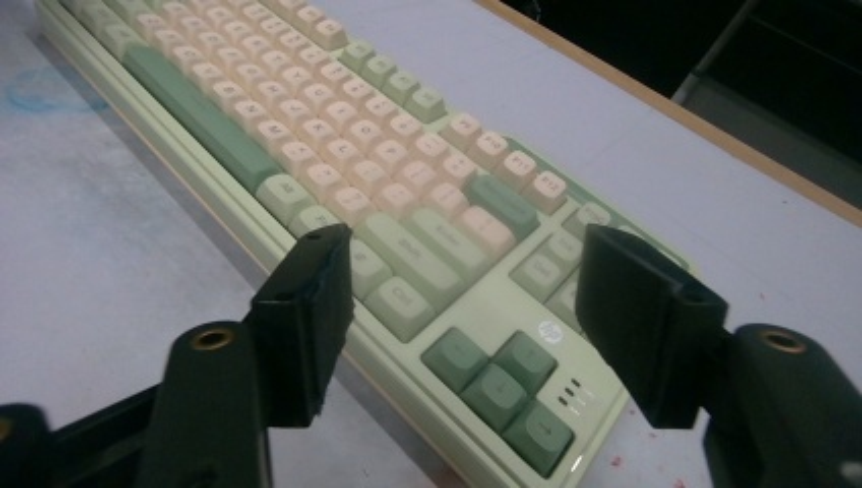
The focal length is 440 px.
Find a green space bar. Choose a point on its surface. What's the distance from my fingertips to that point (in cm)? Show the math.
Where the fingertips would meet: at (465, 269), depth ≈ 11.2 cm
Green space bar: at (240, 155), depth ≈ 19.6 cm
Ahead = object depth - fingertip depth = 19.6 - 11.2 = 8.4 cm
Right of the fingertips ≈ -9.3 cm
Down from the fingertips ≈ -4.6 cm
Straight-line distance = √(ahead² + right² + down²) = √(8.4² + (-9.3)² + (-4.6)²) = 13.3 cm
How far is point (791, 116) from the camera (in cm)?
131.7
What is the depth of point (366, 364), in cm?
16.5
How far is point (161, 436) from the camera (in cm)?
5.1
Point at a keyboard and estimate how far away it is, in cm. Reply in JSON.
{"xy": [310, 139], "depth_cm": 21.5}
